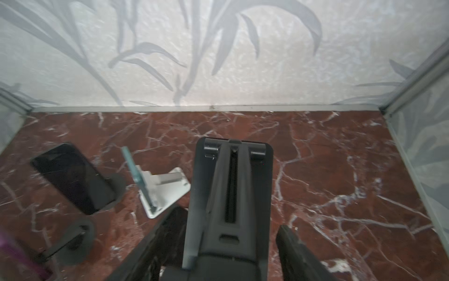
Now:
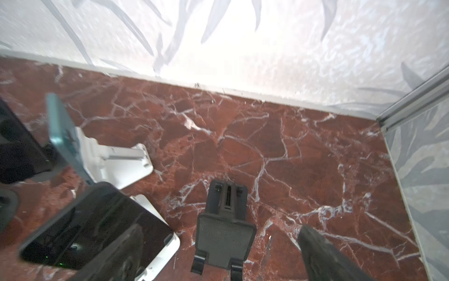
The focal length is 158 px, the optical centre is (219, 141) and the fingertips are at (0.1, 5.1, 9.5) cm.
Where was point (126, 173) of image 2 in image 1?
[171, 193]
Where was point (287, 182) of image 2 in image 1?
[304, 179]
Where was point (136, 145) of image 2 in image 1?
[174, 169]
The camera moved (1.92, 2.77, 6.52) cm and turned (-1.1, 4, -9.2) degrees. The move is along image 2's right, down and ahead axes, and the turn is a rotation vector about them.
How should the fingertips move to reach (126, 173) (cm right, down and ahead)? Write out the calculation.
Same point in image 1: (171, 193)
Lens distortion: small
Without the rotation = (171, 193) rotated by (1.1, -4, 9.2) degrees = (151, 182)
Disparity in x = 151 - 126 = 25 px
Pixels from centre = 151 - 219 = -68 px
Depth = (focal length * move right - pixels from centre * move ahead) / disparity = (158 * 1.92 - (-68) * 6.52) / 25 = (303.36 - (-443.36)) / 25 = 746.72 / 25 = 29.9 cm
Right of the camera ≈ -17.6 cm
Down from the camera ≈ 5.7 cm
From the fingertips = (right, down, depth) - fingertips = (-17.6, 5.7, 29.9) - (0.1, 5.1, 9.5) = (-17.7, 0.6, 20.4) cm
If I closed now, would that point be between the fingertips? no
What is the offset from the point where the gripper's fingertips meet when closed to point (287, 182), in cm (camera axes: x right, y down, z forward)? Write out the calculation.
Same point in image 1: (304, 179)
Lens distortion: small
Without the rotation = (304, 179) rotated by (1.1, -4, 9.2) degrees = (283, 186)
Disparity in x = 283 - 287 = -4 px, too small to triangulate
Depth ≈ 30.7 cm
Right of the camera ≈ 13.3 cm
Down from the camera ≈ 7.3 cm
From the fingertips = (right, down, depth) - fingertips = (13.3, 7.3, 30.7) - (0.1, 5.1, 9.5) = (13.2, 2.2, 21.2) cm
If I closed now, would that point be between the fingertips? no
